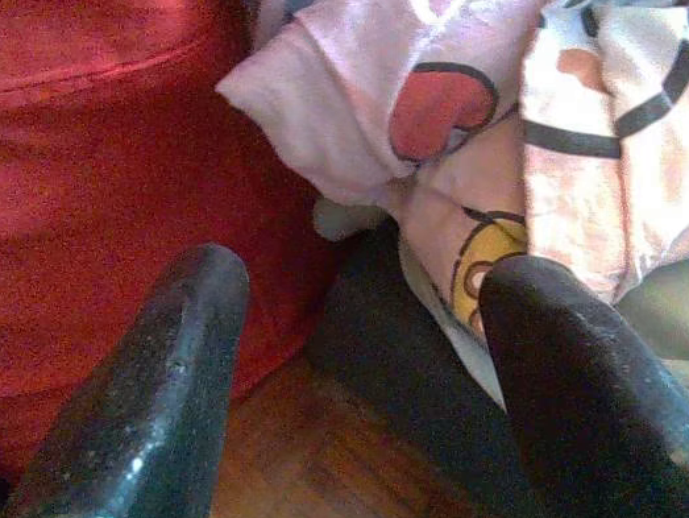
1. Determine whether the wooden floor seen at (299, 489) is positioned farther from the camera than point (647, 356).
Yes
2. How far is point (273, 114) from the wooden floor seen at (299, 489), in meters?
~0.448 m
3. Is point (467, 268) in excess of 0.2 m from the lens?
Yes
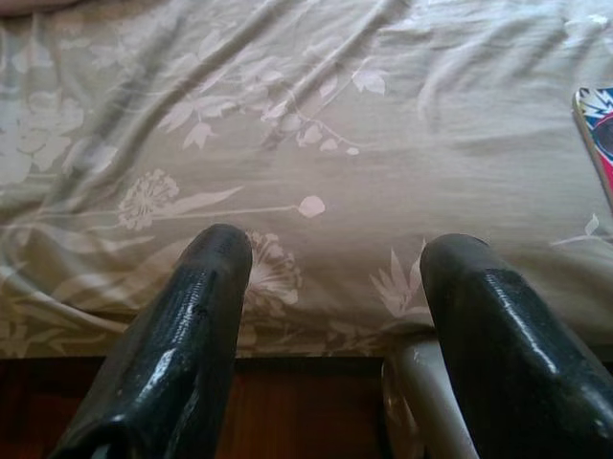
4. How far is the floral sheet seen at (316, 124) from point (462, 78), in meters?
~0.151 m
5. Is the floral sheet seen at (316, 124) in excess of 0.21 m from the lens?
Yes
